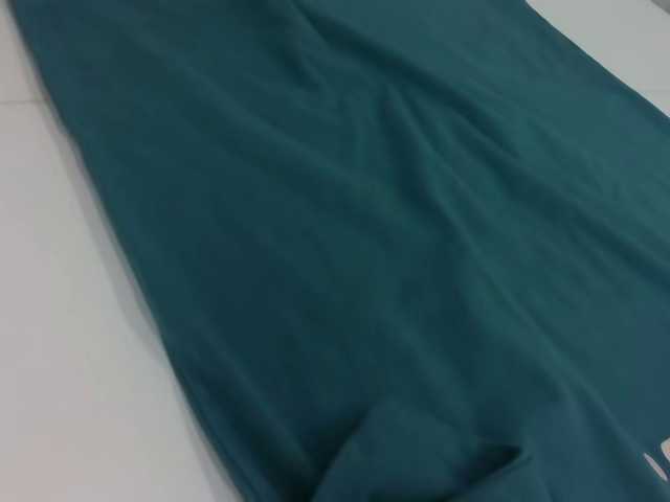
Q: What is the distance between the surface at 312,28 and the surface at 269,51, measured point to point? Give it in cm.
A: ~4.9cm
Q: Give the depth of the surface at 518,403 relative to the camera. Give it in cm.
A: 26.8cm, roughly.
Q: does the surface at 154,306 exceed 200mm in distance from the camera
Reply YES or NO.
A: YES
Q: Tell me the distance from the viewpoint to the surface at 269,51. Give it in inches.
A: It's about 16.9in away.
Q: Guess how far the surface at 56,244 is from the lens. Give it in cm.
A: Roughly 26.4cm from the viewpoint.
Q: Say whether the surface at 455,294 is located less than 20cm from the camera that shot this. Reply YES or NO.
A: NO
